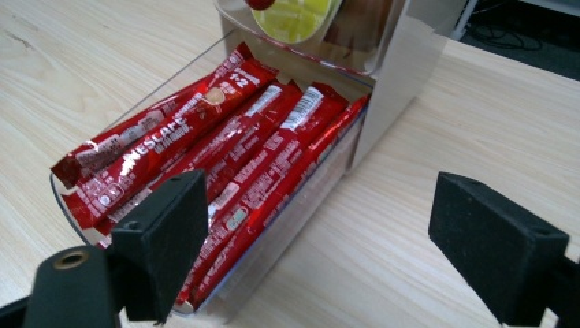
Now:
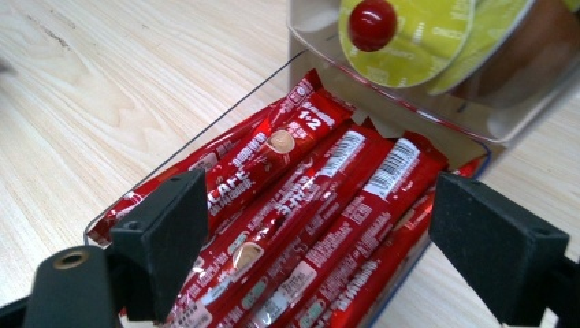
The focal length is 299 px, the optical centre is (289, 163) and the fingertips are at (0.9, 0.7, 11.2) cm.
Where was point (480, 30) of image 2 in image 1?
out of view
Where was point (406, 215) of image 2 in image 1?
[314, 143]
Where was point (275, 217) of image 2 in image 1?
[209, 153]
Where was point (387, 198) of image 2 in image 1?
[296, 130]
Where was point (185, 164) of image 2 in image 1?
[134, 119]
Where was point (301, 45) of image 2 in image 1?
[231, 24]
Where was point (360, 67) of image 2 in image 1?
[269, 31]
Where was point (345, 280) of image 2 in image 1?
[263, 192]
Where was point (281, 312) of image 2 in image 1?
[211, 217]
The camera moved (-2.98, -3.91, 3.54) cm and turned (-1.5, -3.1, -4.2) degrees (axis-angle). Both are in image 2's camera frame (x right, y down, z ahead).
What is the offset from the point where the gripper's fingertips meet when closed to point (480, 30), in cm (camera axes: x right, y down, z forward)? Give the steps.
In image 1: out of view, so can't triangulate
Depth ≈ 10.5 cm
Right of the camera = (x - centre x) × depth / focal length = (480 - 289) × 10.5 / 299 = 6.7 cm
Down from the camera = (y - centre y) × depth / focal length = (30 - 163) × 10.5 / 299 = -4.7 cm
Offset = (right, down, depth) - fingertips = (6.7, -4.7, 10.5) - (0.9, 0.7, 11.2) = (5.8, -5.4, -0.7) cm
Between the fingers? no
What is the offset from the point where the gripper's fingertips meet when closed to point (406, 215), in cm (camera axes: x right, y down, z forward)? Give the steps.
In image 1: (314, 143)
Lens distortion: small
Corrected for the turn = (314, 143) rotated by (1.5, 3.1, 4.2) degrees = (332, 137)
Parallax in y = 137 - 215 = -78 px
Pixels from centre = 137 - 163 = -26 px
Depth = (focal length × move down - pixels from centre × move ahead) / parallax = (299 × (-3.91) - (-26) × 3.54) / (-78) = (-1169.09 - (-92.04)) / (-78) = -1077.05 / (-78) = 13.8 cm
Right of the camera = (x - centre x) × depth / focal length = (406 - 289) × 13.8 / 299 = 5.4 cm
Down from the camera = (y - centre y) × depth / focal length = (215 - 163) × 13.8 / 299 = 2.4 cm
Offset = (right, down, depth) - fingertips = (5.4, 2.4, 13.8) - (0.9, 0.7, 11.2) = (4.5, 1.7, 2.6) cm
Between the fingers? no
